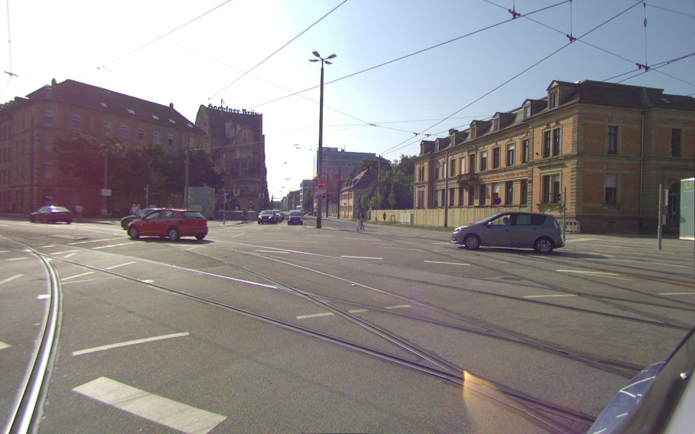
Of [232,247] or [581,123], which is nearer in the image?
[232,247]

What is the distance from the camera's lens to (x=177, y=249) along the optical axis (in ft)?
40.9

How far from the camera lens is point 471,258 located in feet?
37.8

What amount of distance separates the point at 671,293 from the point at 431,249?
803 centimetres

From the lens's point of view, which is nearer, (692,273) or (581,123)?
(692,273)

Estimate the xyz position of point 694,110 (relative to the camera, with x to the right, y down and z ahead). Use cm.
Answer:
(3135, -880, 3204)

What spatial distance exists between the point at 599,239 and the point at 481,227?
1391cm

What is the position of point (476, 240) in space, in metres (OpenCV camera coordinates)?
(5.59, 1.10, 15.04)

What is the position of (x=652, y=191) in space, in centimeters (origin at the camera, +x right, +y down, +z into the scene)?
(2713, -179, 3154)

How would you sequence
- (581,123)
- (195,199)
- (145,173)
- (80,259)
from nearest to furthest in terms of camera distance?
(80,259)
(581,123)
(195,199)
(145,173)

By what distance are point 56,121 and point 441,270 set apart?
60.0m

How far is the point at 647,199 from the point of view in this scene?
31.9 metres

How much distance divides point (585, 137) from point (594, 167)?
8.70 ft

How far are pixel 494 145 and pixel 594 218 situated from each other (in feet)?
59.0

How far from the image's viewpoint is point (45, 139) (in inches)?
1951

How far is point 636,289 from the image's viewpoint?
23.6 feet

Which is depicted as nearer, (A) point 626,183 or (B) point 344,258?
(B) point 344,258

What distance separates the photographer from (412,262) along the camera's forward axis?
33.9 feet

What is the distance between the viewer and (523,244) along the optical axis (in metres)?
14.4

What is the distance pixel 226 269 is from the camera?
8432 millimetres

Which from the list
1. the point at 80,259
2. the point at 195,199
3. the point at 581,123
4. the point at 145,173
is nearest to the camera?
the point at 80,259

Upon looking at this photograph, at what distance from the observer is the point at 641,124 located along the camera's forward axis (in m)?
32.0

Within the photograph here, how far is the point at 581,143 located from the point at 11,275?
36.5m
